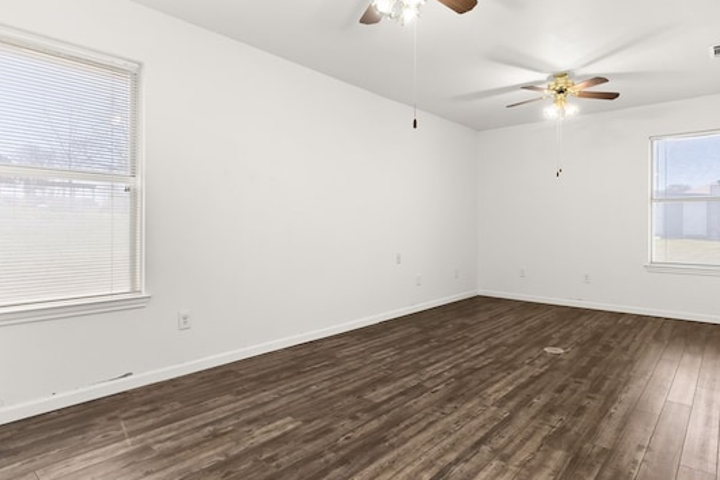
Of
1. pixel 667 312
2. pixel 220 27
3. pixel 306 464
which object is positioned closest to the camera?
pixel 306 464

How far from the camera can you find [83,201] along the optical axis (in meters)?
2.76

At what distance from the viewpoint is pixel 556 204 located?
5.97 meters

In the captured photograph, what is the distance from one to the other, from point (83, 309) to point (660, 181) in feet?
21.0

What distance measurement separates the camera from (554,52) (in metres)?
3.57

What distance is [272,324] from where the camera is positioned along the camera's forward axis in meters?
3.78

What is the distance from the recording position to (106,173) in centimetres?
284

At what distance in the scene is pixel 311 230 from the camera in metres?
4.11

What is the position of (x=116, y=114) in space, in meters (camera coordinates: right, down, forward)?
(-1.72, -0.89, 2.88)

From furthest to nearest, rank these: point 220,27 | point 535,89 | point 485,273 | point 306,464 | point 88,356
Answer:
point 485,273
point 535,89
point 220,27
point 88,356
point 306,464

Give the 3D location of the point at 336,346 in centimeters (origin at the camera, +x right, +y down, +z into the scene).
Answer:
(-23, 103, 394)

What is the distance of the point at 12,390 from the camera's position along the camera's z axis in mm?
2456

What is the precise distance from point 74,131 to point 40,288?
104 centimetres

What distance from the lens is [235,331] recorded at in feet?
11.5

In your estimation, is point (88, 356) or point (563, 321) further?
point (563, 321)

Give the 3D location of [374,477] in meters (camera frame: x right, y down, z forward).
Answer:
(0.07, 1.11, 1.88)

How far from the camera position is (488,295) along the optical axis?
6666mm

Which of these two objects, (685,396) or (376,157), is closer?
(685,396)

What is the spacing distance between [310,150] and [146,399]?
256 centimetres

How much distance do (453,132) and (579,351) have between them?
366 cm

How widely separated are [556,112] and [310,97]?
2.72 meters

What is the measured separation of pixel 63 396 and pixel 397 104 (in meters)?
4.39

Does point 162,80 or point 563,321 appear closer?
point 162,80
